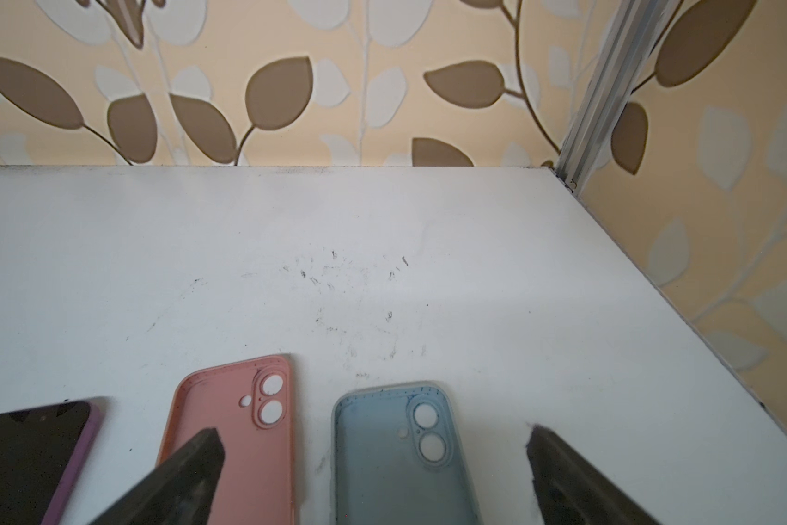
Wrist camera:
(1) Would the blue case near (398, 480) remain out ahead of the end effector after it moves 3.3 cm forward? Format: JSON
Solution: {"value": true}
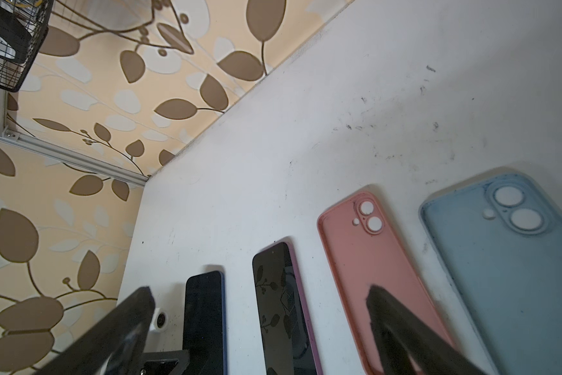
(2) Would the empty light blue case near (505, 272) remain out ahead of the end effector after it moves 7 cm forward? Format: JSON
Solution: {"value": false}
